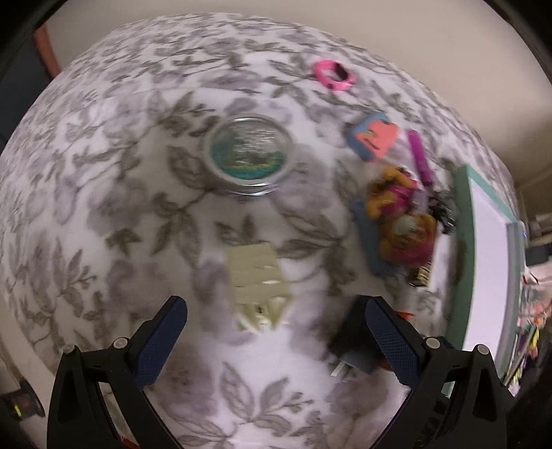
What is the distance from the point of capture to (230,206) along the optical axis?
6.44 inches

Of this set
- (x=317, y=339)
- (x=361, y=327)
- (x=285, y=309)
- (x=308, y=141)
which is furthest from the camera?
(x=308, y=141)

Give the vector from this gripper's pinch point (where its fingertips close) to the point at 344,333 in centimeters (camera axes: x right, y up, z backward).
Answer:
(5.2, -3.7, -1.1)

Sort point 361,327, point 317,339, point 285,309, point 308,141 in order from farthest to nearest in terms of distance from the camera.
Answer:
1. point 308,141
2. point 317,339
3. point 361,327
4. point 285,309

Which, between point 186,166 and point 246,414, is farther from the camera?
point 186,166

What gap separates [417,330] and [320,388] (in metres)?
0.112

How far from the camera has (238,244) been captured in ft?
0.518

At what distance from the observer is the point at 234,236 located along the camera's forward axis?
6.25 inches

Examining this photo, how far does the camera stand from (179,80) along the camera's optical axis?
19.1 cm

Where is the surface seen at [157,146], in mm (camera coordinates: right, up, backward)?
(-112, 87, -167)

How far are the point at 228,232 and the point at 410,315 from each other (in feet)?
0.539

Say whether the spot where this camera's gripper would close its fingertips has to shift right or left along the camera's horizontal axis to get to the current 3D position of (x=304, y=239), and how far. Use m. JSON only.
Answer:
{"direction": "right", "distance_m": 0.023}

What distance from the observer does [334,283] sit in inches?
6.35

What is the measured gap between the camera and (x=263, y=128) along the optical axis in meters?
0.149

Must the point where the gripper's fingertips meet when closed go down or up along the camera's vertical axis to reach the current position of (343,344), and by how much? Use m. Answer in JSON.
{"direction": "down", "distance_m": 0.041}

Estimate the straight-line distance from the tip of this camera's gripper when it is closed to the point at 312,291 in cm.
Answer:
4.0

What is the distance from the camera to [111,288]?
0.134 metres

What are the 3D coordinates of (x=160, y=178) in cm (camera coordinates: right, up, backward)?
(-10.0, 5.1, -16.0)

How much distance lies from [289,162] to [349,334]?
12.9 cm

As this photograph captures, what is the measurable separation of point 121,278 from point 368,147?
24.6cm

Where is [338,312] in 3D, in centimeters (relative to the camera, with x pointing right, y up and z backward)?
(5.0, -5.9, -15.6)

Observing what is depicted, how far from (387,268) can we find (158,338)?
0.160m

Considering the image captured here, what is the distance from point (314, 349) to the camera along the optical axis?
0.483ft

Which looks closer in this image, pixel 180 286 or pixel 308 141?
pixel 180 286

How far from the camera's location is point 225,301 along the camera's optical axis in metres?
0.147

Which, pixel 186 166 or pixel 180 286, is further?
pixel 186 166

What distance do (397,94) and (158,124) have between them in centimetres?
34.2
